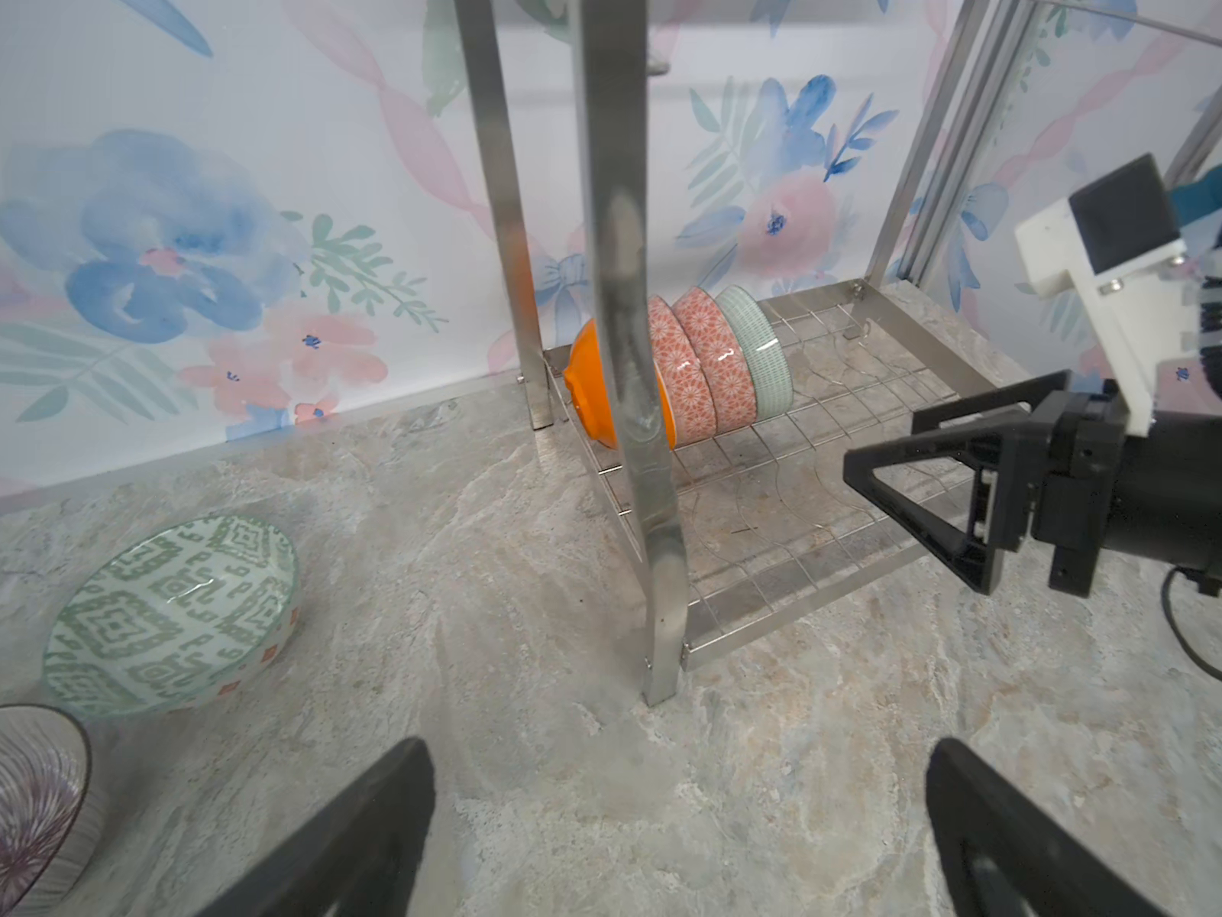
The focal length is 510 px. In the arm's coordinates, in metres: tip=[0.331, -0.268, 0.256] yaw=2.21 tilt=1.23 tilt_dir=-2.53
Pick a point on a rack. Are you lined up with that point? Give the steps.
Rack: at (750, 539)
Spot straight below the gripper: (651, 916)
Error right in the picture ≈ 0.075 m
Error up in the picture ≈ 0.226 m
Picture right, in the arm's axes = (cos(yaw), sin(yaw)) = (cos(2.21), sin(2.21)) = (-0.597, 0.803)
Picture up, in the arm's axes = (-sin(yaw), cos(yaw)) = (-0.803, -0.597)
Move = error right × picture right + error up × picture up = 0.075 × (-0.597, 0.803) + 0.226 × (-0.803, -0.597) = (-0.226, -0.075) m
Target = tip + move = (0.331, -0.268) + (-0.226, -0.075) = (0.105, -0.343) m
Length of the move = √((-0.226)² + (-0.075)²) = 0.238 m
Lined up (within 0.02 m)? 0.238 ≥ 0.02, so no
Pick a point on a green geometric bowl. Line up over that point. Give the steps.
Green geometric bowl: at (185, 616)
Spot straight below the gripper: (651, 916)
Error right in the picture ≈ -0.311 m
Error up in the picture ≈ 0.145 m
Picture right, in the arm's axes = (cos(yaw), sin(yaw)) = (cos(2.21), sin(2.21)) = (-0.597, 0.803)
Picture up, in the arm's axes = (-sin(yaw), cos(yaw)) = (-0.803, -0.597)
Move = error right × picture right + error up × picture up = -0.311 × (-0.597, 0.803) + 0.145 × (-0.803, -0.597) = (0.069, -0.336) m
Target = tip + move = (0.331, -0.268) + (0.069, -0.336) = (0.400, -0.604) m
Length of the move = √(0.069² + (-0.336)²) = 0.343 m
Lined up to begin with (within 0.02 m)? 0.343 ≥ 0.02, so no
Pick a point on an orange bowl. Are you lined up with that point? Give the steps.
Orange bowl: at (582, 377)
Spot straight below the gripper: (651, 916)
Error right in the picture ≈ -0.061 m
Error up in the picture ≈ 0.275 m
Picture right, in the arm's axes = (cos(yaw), sin(yaw)) = (cos(2.21), sin(2.21)) = (-0.597, 0.803)
Picture up, in the arm's axes = (-sin(yaw), cos(yaw)) = (-0.803, -0.597)
Move = error right × picture right + error up × picture up = -0.061 × (-0.597, 0.803) + 0.275 × (-0.803, -0.597) = (-0.184, -0.213) m
Target = tip + move = (0.331, -0.268) + (-0.184, -0.213) = (0.147, -0.481) m
Length of the move = √((-0.184)² + (-0.213)²) = 0.281 m
Lined up (within 0.02 m)? 0.281 ≥ 0.02, so no
